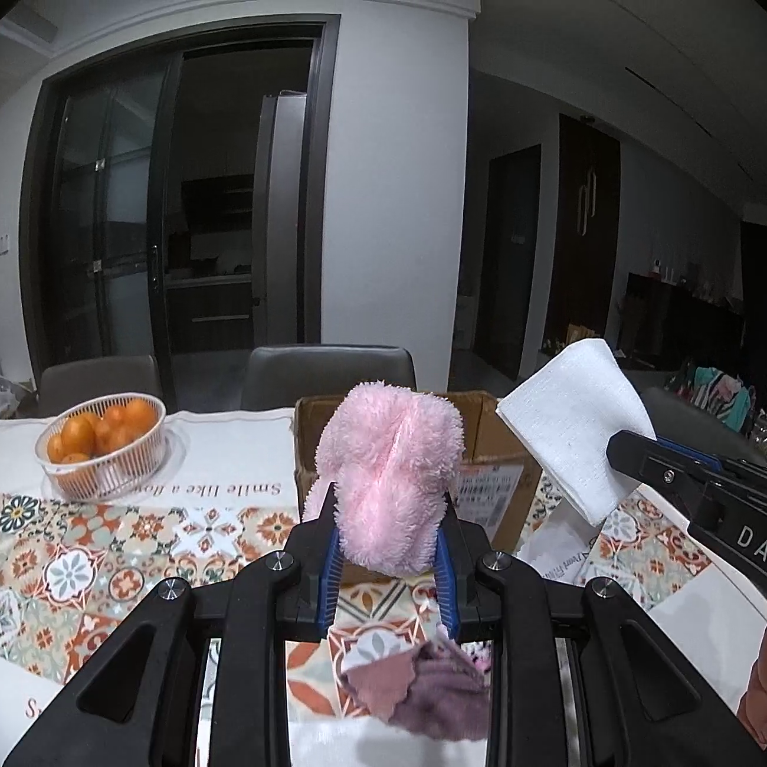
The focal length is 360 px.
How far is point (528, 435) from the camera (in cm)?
16.1
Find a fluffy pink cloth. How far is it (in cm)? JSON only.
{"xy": [389, 448], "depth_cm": 9.5}
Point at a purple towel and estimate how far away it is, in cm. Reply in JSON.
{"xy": [428, 691], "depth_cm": 21.6}
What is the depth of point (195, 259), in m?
3.071
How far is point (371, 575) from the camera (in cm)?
34.2
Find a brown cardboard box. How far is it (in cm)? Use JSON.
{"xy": [491, 443], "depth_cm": 43.3}
